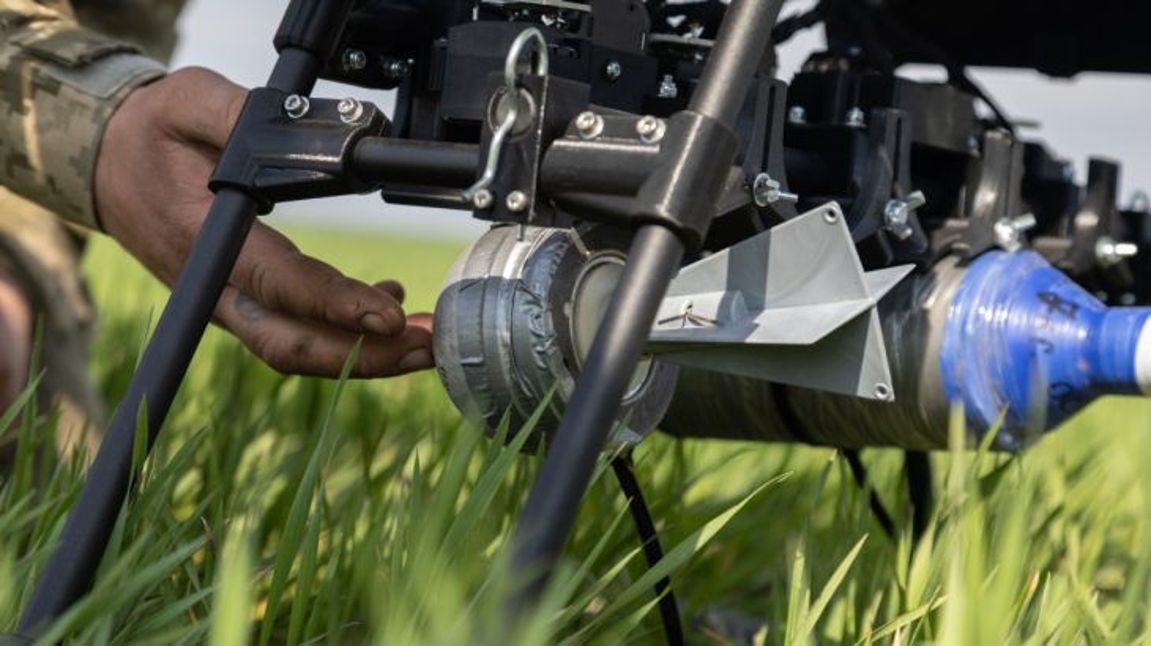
1. Can I get the width of the carbon fiber tube seen at (152,385)? I need it in mm.
19 millimeters.
2. how far away is the carbon fiber tube seen at (152,385) from the camera in this shot
I need it in mm.
988 millimeters.
